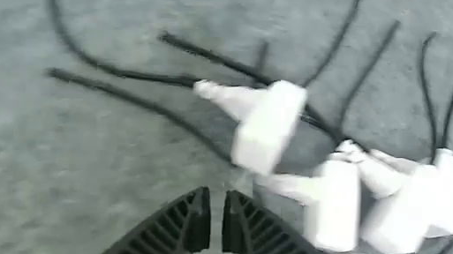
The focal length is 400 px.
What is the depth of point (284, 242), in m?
0.103
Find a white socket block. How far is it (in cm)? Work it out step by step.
Pixel: (262, 136)
Edge pixels: (246, 169), (289, 83)
Size in the image = sqrt((289 - 246)**2 + (169 - 83)**2) = 96 px
Real size ~ 5.1 cm
Distance = focal length * real size / size in the image = 400 * 5.1 / 96 = 21.2 cm
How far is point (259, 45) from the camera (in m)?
0.266
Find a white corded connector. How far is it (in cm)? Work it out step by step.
Pixel: (329, 195)
Edge pixels: (309, 177), (334, 250)
Size in the image = sqrt((334 - 309)**2 + (250 - 177)**2) = 77 px
Real size ~ 4.0 cm
Distance = focal length * real size / size in the image = 400 * 4.0 / 77 = 20.8 cm
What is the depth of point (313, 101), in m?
0.265
